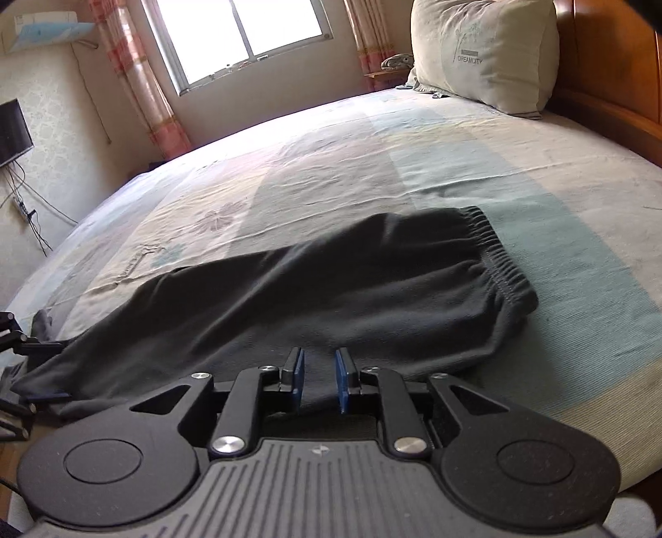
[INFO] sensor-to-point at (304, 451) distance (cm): 5.7
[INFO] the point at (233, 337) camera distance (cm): 25.4
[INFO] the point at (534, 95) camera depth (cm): 46.6
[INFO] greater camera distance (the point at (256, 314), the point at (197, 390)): point at (256, 314)
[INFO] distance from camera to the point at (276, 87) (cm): 215.3
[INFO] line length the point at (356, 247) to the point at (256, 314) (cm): 10.4
